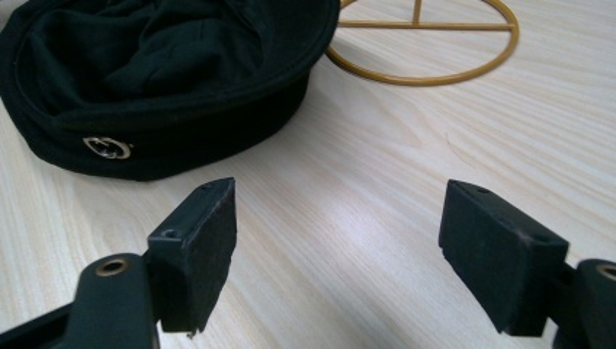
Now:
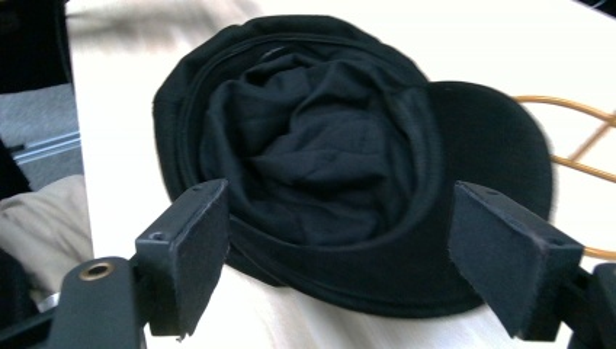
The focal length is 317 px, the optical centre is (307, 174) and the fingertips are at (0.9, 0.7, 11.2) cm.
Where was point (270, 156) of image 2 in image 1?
[118, 71]
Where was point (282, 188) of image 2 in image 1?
[136, 99]
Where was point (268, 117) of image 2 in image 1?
[113, 41]
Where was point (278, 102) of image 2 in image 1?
[118, 25]
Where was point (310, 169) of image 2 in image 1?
[151, 69]
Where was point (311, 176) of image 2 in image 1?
[154, 75]
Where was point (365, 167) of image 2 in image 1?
[201, 53]
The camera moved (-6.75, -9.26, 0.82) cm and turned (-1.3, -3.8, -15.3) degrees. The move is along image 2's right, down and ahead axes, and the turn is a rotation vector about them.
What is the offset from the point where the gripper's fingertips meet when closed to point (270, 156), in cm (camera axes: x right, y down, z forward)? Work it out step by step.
In image 1: (118, 71)
Lens distortion: small
Corrected for the turn = (118, 71) rotated by (1.3, 3.8, 15.3) degrees = (177, 24)
Disparity in y = 24 − 156 = -132 px
Pixels from centre = 24 − 174 = -150 px
Depth = (focal length × move down − pixels from centre × move ahead) ÷ disparity = (317 × (-9.26) − (-150) × 0.82) ÷ (-132) = (-2935.42 − (-123)) ÷ (-132) = -2812.42 ÷ (-132) = 21.3 cm
Right of the camera = (x − centre x) × depth ÷ focal length = (270 − 307) × 21.3 ÷ 317 = -2.5 cm
Down from the camera = (y − centre y) × depth ÷ focal length = (156 − 174) × 21.3 ÷ 317 = -1.2 cm
Offset = (right, down, depth) − fingertips = (-2.5, -1.2, 21.3) − (0.9, 0.7, 11.2) = (-3.4, -1.9, 10.1) cm
Would the fingertips close on that exact spot? no
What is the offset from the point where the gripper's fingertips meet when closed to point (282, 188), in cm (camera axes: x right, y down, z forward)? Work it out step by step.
In image 1: (136, 99)
Lens distortion: small
Corrected for the turn = (136, 99) rotated by (1.3, 3.8, 15.3) degrees = (187, 55)
Disparity in y = 55 − 188 = -133 px
Pixels from centre = 55 − 174 = -119 px
Depth = (focal length × move down − pixels from centre × move ahead) ÷ disparity = (317 × (-9.26) − (-119) × 0.82) ÷ (-133) = (-2935.42 − (-97.58)) ÷ (-133) = -2837.84 ÷ (-133) = 21.3 cm
Right of the camera = (x − centre x) × depth ÷ focal length = (282 − 307) × 21.3 ÷ 317 = -1.7 cm
Down from the camera = (y − centre y) × depth ÷ focal length = (188 − 174) × 21.3 ÷ 317 = 0.9 cm
Offset = (right, down, depth) − fingertips = (-1.7, 0.9, 21.3) − (0.9, 0.7, 11.2) = (-2.6, 0.2, 10.1) cm
Would the fingertips close on that exact spot? no
